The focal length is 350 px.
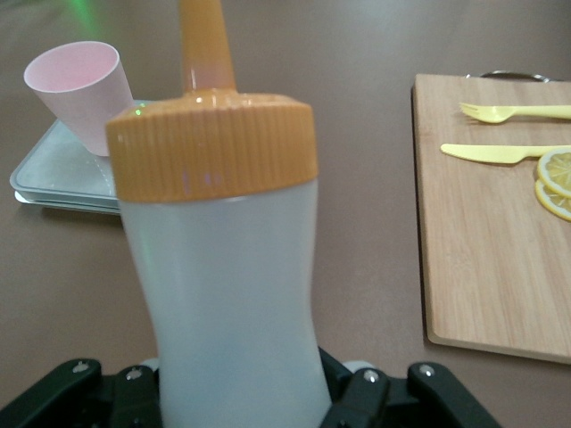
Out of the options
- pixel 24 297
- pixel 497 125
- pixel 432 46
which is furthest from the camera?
pixel 432 46

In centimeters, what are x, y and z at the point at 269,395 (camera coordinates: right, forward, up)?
(-0.5, 9.1, -4.8)

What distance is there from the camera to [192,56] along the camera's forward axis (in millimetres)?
88

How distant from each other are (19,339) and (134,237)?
28.2cm

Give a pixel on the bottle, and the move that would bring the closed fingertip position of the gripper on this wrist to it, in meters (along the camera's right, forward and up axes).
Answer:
[232,267], offset (-0.002, -0.082, 0.047)

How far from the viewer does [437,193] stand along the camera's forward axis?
32.5 centimetres

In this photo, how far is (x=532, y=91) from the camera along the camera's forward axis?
40.2 centimetres

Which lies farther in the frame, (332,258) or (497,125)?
(497,125)

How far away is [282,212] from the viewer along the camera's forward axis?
0.085 m

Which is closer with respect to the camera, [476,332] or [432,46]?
[476,332]

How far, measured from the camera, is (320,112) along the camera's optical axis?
0.425m

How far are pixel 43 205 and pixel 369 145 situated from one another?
348 mm

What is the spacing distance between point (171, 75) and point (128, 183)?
0.467 meters

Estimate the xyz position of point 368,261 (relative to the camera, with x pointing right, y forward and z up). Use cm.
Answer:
(7.1, 30.5, -4.1)

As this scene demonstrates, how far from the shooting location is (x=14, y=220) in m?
0.351

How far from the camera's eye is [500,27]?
1.705 feet

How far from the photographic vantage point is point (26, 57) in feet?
1.752

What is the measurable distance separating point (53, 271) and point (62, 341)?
0.072 metres

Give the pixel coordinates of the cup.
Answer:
(78, 87)
